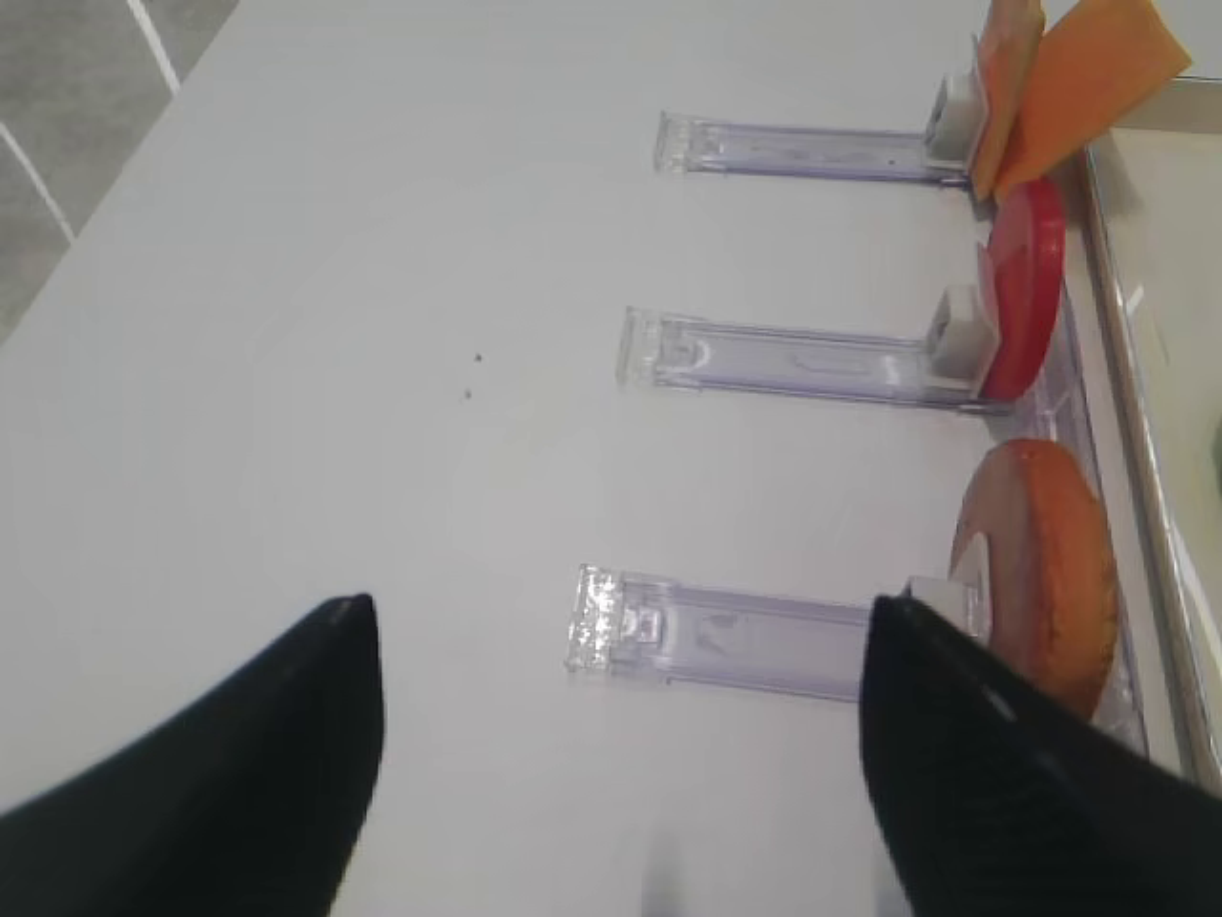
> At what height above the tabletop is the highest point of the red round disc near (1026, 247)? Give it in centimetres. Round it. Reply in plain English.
It reaches 8 centimetres.
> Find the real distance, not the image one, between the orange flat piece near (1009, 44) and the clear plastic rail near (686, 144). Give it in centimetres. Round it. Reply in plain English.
Approximately 16 centimetres.
